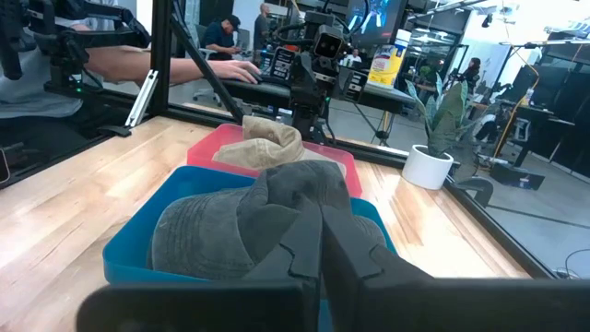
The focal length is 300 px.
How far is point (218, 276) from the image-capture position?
210 millimetres

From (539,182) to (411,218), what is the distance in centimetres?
417.4

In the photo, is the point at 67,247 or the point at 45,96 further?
the point at 45,96

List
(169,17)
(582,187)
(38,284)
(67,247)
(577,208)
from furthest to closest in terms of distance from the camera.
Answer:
(582,187) → (577,208) → (169,17) → (67,247) → (38,284)

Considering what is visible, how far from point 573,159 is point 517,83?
114.4cm

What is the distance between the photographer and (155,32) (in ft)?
2.194

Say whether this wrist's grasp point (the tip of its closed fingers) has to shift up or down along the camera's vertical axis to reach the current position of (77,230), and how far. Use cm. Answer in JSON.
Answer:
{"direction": "down", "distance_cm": 5.2}

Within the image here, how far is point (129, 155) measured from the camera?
52.0cm

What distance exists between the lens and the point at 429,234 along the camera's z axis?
1.610 feet

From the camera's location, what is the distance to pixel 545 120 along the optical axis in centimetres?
361.2

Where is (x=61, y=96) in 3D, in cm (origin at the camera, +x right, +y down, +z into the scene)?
(-59.8, -18.3, 76.1)

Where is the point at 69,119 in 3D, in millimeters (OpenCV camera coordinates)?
(-560, -120, 738)

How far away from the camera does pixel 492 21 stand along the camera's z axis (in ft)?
13.098

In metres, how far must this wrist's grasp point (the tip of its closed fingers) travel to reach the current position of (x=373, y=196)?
0.494

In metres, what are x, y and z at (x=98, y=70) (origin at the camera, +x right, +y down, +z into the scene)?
(-0.511, -0.253, 0.772)

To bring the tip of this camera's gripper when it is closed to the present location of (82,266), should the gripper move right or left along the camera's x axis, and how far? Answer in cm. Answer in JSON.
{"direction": "left", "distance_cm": 21.8}

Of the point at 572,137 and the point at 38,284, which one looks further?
the point at 572,137

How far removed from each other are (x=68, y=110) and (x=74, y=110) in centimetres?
1.2

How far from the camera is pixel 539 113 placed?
363.6cm

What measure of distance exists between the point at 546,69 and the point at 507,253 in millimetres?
4512

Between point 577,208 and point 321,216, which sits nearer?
point 321,216

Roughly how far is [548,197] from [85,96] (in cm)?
464.0

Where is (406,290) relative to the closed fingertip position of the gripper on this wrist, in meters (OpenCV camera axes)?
(0.007, 0.000, -0.064)

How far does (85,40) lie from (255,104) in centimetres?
50.9

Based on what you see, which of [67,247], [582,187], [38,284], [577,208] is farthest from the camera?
[582,187]

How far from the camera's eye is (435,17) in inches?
163.01

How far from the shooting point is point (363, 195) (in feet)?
1.882
